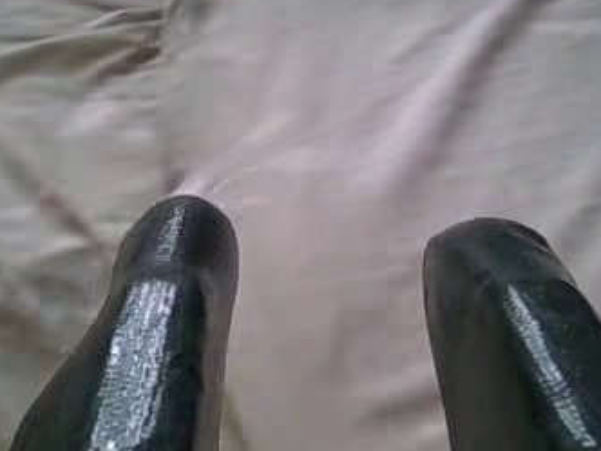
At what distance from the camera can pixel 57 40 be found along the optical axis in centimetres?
61.3

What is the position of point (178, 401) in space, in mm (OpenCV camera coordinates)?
(-10, 15, 62)

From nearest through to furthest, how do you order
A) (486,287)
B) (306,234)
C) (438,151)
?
(486,287) → (306,234) → (438,151)

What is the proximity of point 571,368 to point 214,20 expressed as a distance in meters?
0.476

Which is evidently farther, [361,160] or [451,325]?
[361,160]

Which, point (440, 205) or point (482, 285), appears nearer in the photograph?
point (482, 285)

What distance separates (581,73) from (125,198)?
0.942ft

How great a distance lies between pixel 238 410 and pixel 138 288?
0.188m

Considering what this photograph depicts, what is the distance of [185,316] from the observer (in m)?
0.071

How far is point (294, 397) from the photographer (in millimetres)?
254

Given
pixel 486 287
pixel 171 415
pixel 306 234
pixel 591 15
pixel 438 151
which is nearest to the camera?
pixel 171 415

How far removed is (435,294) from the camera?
10.4 centimetres

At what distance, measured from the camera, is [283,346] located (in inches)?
10.65

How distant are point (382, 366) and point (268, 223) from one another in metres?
0.095

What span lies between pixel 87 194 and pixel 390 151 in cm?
20.9

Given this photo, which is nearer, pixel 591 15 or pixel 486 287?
pixel 486 287

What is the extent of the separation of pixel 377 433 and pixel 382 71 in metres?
0.246

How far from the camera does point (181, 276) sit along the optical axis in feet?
0.256

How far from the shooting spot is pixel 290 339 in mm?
273

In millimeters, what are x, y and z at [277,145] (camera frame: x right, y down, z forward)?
(-12, -41, 377)

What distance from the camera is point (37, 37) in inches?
24.44

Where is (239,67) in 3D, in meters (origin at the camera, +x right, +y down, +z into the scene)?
(-0.038, -0.097, 0.447)

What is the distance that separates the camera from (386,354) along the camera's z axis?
0.875ft
